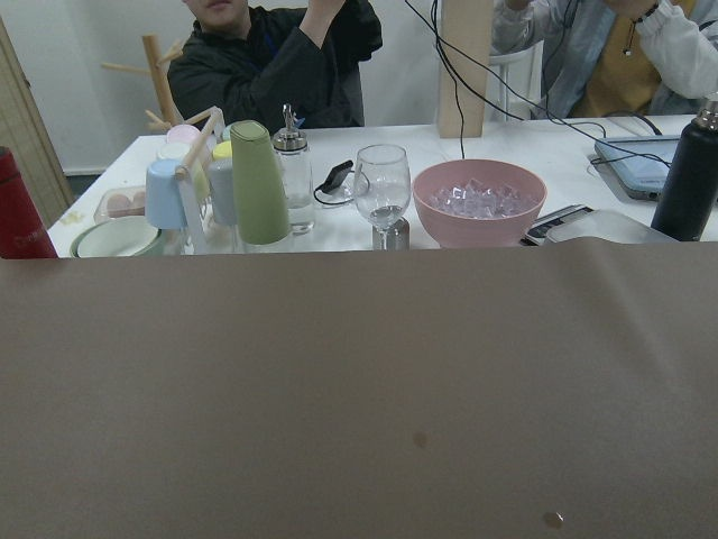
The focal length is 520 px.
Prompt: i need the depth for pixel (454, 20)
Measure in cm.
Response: About 103 cm.

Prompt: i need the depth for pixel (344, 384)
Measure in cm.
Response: About 47 cm.

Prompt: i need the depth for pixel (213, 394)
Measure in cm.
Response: About 47 cm.

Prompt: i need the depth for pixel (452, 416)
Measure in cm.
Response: About 44 cm.

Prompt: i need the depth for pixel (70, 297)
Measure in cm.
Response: About 59 cm.

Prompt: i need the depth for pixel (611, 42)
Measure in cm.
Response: About 136 cm.

